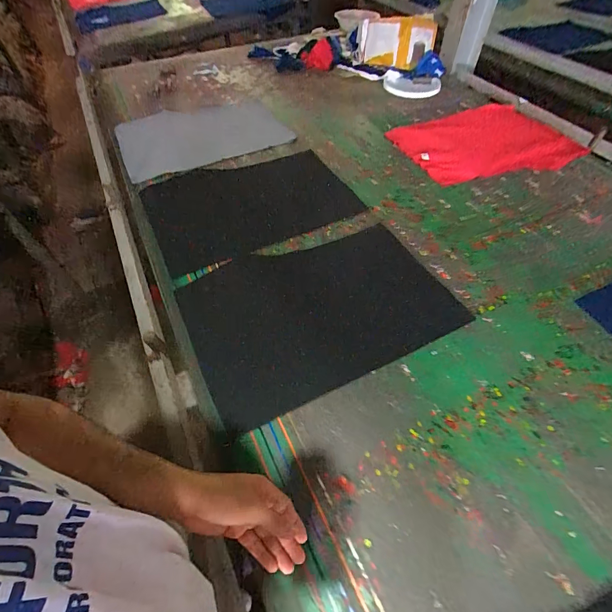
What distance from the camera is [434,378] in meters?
0.584

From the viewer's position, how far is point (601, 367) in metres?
0.584

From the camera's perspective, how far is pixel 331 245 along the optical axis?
0.788 m

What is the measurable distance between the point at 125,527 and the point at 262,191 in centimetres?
87.2

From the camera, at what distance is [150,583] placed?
0.958 feet

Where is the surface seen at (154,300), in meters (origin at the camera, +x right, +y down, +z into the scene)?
(-0.318, -0.011, 0.732)

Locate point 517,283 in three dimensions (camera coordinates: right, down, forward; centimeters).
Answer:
(42.3, -4.5, 69.8)

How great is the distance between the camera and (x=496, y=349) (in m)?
0.613

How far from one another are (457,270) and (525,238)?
0.624 ft

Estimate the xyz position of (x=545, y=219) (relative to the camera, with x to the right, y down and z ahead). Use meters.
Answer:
(0.552, -0.199, 0.805)

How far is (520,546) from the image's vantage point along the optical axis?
1.457ft

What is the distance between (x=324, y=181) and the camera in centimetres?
97.5

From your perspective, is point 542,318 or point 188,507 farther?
point 542,318

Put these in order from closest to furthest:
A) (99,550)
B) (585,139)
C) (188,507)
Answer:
(99,550) < (188,507) < (585,139)

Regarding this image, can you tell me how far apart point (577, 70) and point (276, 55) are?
45.65 inches

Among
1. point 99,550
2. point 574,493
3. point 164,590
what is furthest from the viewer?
point 574,493

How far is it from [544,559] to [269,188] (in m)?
0.948

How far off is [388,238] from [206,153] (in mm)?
912

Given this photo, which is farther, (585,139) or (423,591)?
(585,139)

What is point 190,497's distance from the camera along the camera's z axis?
1.283 ft

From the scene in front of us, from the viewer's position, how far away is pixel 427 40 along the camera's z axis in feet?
3.928

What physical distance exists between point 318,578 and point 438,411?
283mm

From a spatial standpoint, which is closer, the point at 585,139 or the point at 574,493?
the point at 574,493
